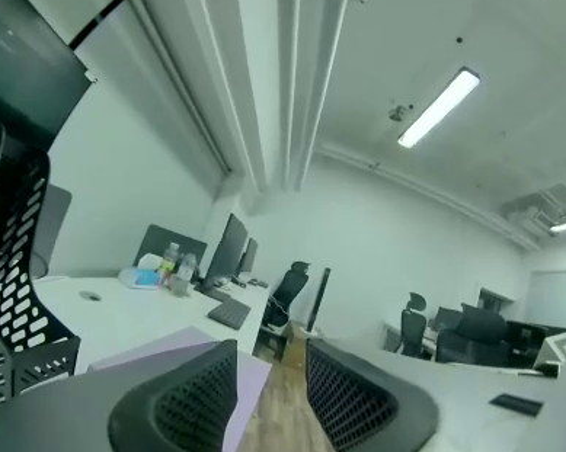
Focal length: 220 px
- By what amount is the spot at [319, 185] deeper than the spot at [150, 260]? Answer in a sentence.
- From the camera, the spot at [319, 185] is more distant than the spot at [150, 260] by 2.48 m.
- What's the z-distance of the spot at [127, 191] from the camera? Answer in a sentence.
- As far as I can tell, the spot at [127, 191] is 0.94 m from the camera.
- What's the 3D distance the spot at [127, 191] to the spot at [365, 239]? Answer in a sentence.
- The segment joining the spot at [127, 191] and the spot at [365, 239] has a length of 2.97 m.
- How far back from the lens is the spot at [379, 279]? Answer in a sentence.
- Seen from the camera, the spot at [379, 279] lies at a depth of 3.02 m.
